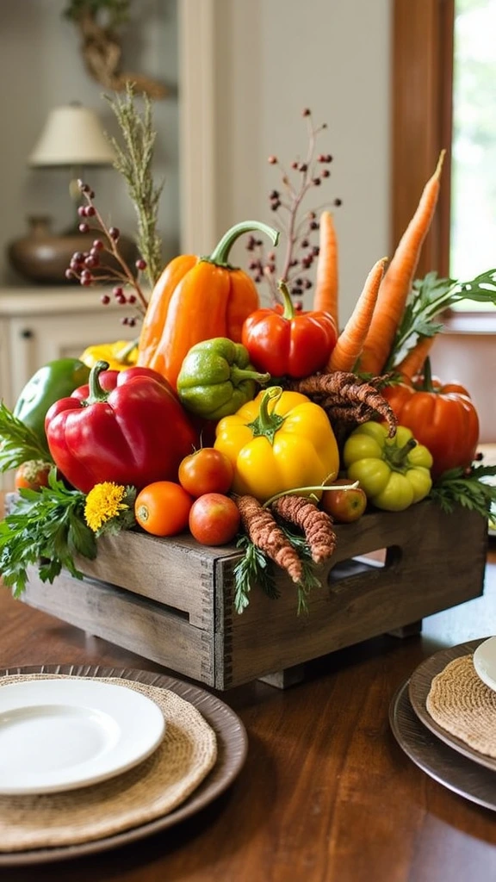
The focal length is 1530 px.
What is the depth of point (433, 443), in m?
1.16
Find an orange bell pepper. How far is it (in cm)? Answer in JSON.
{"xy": [198, 303], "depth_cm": 118.3}
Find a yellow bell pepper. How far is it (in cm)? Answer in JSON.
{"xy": [278, 444], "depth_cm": 104.7}
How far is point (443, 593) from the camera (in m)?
1.16
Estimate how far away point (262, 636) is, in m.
1.02
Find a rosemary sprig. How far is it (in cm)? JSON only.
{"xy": [139, 173], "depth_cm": 127.5}
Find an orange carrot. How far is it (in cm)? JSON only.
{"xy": [399, 279], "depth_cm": 123.7}
